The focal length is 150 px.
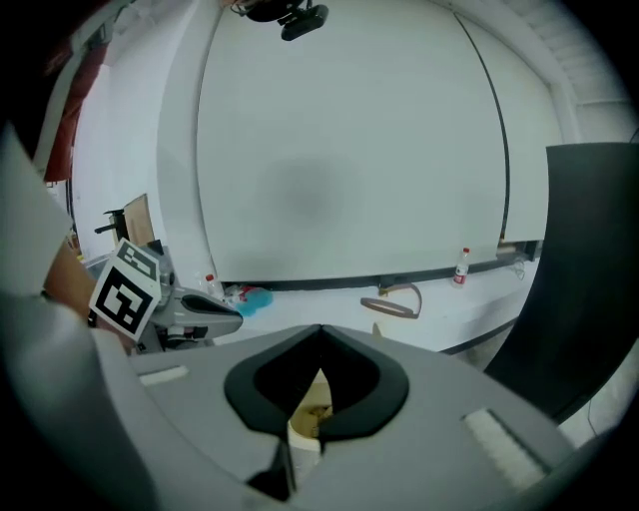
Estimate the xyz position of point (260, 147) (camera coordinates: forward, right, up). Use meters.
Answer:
(0.525, -0.254, 0.442)

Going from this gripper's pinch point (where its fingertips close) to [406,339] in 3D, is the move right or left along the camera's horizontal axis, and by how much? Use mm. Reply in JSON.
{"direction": "right", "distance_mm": 363}

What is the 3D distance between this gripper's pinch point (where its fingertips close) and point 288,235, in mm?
565

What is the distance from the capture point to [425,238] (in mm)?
626

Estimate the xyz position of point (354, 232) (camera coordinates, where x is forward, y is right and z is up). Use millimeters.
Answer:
(629, 143, 92)

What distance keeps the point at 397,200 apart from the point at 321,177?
0.331 metres

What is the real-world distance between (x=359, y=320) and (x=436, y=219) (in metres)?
0.580

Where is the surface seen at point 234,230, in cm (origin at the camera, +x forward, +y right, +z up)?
(63.4, -40.1, 10.9)

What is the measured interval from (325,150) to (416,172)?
0.395 meters

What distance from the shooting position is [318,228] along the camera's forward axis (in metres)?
0.628

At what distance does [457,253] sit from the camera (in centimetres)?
64.2

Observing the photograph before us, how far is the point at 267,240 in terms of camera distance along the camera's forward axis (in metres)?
0.645

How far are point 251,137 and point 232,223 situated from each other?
387mm

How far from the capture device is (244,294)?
2.378 ft

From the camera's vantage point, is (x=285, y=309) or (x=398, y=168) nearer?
(x=398, y=168)

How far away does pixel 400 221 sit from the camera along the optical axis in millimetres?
608

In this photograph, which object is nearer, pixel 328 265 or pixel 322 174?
pixel 322 174

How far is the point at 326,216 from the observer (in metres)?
0.612

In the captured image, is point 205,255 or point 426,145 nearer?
point 426,145

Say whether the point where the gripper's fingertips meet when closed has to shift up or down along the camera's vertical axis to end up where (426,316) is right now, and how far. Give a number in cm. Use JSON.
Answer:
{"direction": "down", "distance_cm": 21.2}

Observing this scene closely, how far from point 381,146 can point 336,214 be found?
34.1cm

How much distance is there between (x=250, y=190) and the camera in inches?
22.91

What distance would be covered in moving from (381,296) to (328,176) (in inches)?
23.57

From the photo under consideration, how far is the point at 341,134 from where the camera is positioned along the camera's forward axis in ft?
1.653

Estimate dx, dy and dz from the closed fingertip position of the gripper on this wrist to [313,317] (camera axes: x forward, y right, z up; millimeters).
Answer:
(508, -28, -221)
